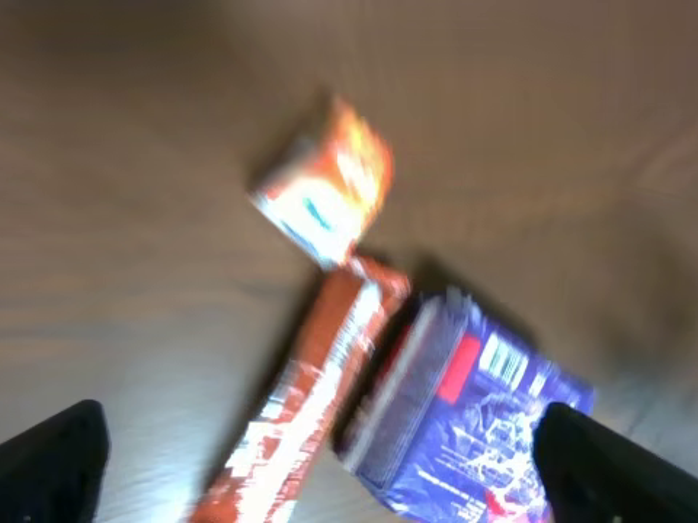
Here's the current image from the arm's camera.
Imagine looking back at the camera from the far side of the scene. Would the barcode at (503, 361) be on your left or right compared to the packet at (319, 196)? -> left
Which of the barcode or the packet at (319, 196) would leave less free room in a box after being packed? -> the packet
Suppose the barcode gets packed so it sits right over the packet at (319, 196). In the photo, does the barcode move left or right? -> left
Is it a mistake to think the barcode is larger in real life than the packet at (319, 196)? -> yes
